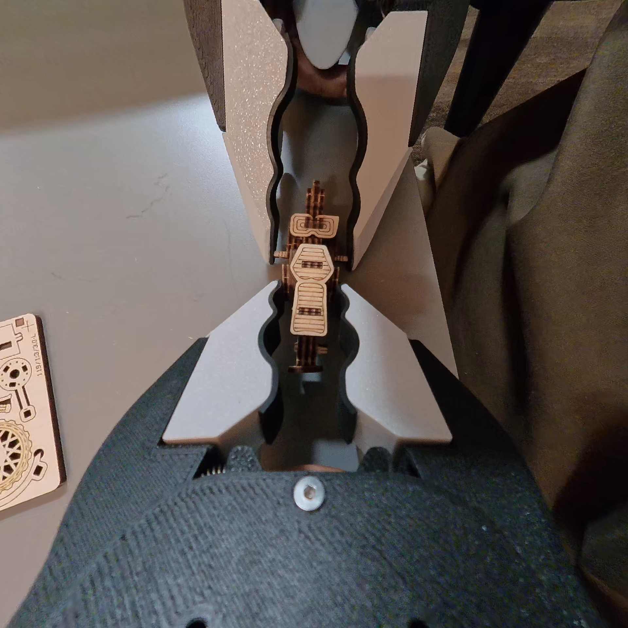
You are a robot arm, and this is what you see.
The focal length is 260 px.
farther from camera (pixel x=548, y=430 vs the grey table located at x=119, y=203)	the grey table located at x=119, y=203
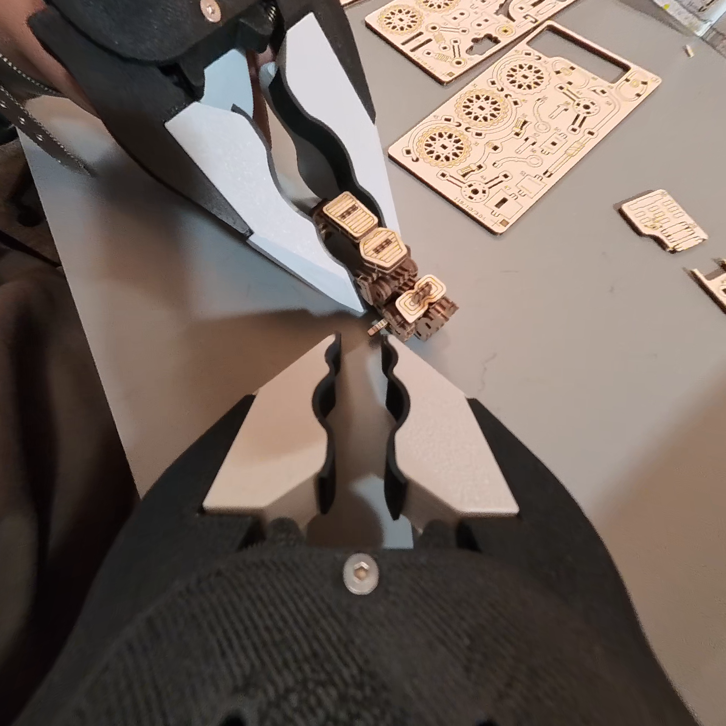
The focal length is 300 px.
farther from camera (the small peg located at x=378, y=326 vs pixel x=249, y=627)	the small peg located at x=378, y=326
